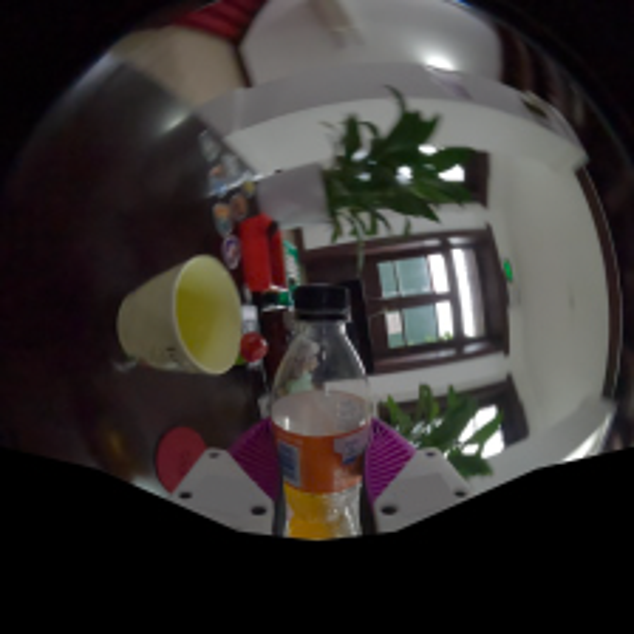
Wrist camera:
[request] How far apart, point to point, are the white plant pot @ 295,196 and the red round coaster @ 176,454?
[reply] Around 0.531m.
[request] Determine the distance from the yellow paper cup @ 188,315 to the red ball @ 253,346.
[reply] Around 0.074m.
